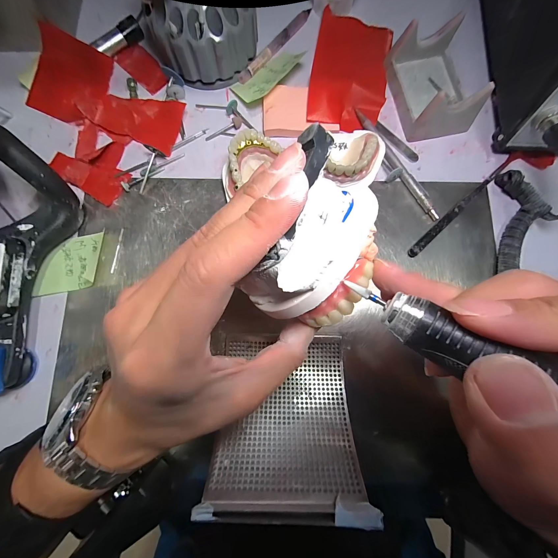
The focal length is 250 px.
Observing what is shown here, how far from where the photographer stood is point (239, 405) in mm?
119

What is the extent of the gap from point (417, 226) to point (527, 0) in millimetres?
215

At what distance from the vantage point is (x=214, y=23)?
0.697 feet

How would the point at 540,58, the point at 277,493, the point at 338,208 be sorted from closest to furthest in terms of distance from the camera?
1. the point at 338,208
2. the point at 277,493
3. the point at 540,58

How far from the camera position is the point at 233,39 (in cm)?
22.3

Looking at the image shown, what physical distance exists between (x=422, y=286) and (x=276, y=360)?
7.7 cm

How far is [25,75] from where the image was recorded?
9.94 inches

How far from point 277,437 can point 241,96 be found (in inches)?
12.33

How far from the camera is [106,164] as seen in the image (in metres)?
0.246

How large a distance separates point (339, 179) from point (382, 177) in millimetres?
58

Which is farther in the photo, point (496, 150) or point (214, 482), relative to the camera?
point (496, 150)

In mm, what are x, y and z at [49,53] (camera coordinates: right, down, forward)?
(-233, -229, 246)

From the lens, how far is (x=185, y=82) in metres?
0.255

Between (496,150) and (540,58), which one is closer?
(540,58)

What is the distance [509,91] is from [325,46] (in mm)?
188

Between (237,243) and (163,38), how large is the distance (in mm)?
270

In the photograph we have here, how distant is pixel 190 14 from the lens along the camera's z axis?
0.673 ft

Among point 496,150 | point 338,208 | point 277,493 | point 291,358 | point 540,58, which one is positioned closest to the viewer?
point 338,208

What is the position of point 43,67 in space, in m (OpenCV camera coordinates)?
(-0.240, -0.215, 0.248)

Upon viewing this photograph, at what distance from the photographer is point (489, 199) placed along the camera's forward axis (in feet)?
0.794

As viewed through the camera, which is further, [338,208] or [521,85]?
[521,85]

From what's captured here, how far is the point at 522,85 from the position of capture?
0.722 feet

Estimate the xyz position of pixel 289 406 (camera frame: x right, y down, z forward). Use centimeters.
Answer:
(0.8, 9.9, 19.1)
